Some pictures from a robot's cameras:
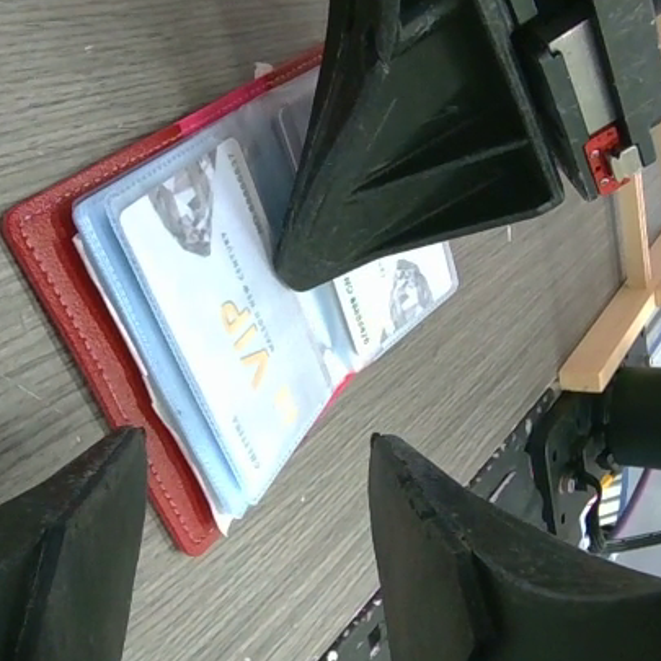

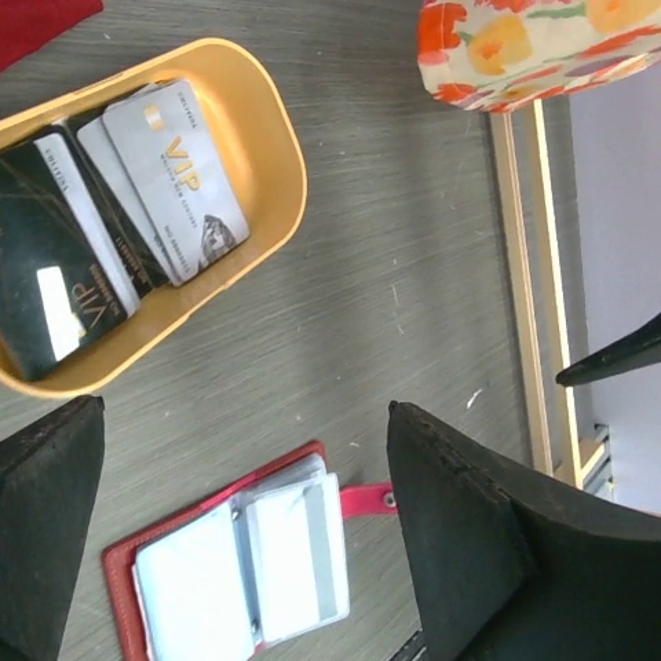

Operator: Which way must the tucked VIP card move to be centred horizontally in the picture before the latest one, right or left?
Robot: right
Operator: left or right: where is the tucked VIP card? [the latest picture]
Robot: left
